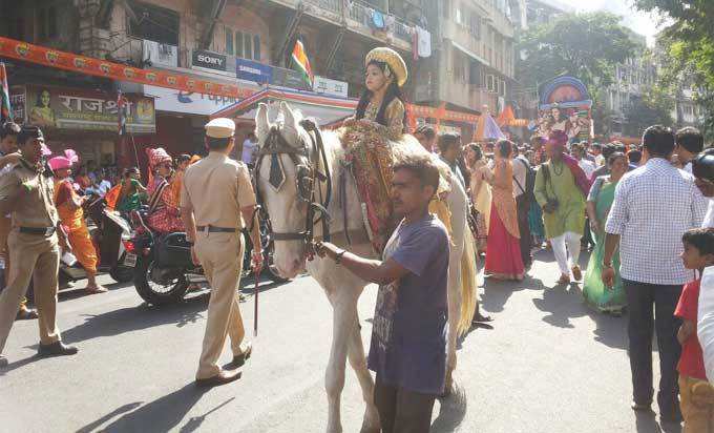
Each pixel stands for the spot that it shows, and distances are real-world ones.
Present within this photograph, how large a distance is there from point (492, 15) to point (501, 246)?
35.3 metres

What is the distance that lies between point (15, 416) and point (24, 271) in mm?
1352

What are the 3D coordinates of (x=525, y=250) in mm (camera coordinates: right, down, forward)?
(2658, 538, 8500)

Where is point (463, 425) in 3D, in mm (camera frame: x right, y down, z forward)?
(679, 1328, 3434)

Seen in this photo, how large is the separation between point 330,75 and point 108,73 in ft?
46.5

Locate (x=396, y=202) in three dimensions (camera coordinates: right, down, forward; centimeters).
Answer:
(18, -6, 243)

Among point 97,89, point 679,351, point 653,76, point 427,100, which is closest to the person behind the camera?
point 679,351

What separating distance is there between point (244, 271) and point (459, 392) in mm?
4603

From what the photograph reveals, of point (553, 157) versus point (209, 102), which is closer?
point (553, 157)

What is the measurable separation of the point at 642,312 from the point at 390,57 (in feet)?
7.92

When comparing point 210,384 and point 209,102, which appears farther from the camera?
point 209,102

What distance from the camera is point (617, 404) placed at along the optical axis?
12.1ft

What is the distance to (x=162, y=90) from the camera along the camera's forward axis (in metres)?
15.7

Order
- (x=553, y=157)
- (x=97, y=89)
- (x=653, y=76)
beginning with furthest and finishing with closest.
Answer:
(x=653, y=76)
(x=97, y=89)
(x=553, y=157)

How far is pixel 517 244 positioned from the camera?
7.79 m

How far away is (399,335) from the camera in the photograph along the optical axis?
2.35 metres

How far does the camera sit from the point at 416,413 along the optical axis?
230cm

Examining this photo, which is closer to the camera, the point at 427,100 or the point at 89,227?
the point at 89,227

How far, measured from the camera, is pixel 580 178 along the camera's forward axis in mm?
7461

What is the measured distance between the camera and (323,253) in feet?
7.95

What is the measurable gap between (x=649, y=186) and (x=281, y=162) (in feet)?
7.93

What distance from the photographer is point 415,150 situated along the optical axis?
11.4 feet

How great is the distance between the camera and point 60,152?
1431 centimetres
